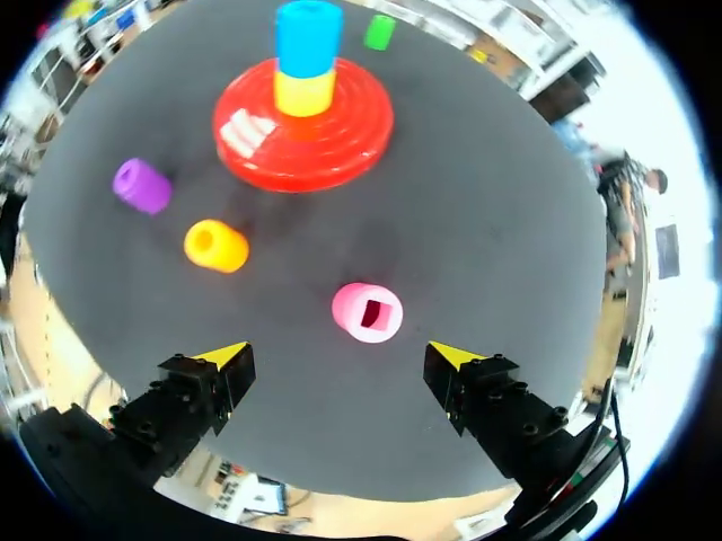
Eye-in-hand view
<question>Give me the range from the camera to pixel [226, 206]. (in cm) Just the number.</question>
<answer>18.1</answer>
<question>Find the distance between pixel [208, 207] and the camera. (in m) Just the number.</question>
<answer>0.178</answer>
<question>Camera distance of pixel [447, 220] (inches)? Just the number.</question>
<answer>8.3</answer>
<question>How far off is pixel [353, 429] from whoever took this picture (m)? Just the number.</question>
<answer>0.180</answer>
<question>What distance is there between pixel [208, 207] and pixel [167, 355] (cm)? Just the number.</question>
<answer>14.0</answer>
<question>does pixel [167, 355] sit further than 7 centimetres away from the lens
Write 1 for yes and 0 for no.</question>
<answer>1</answer>
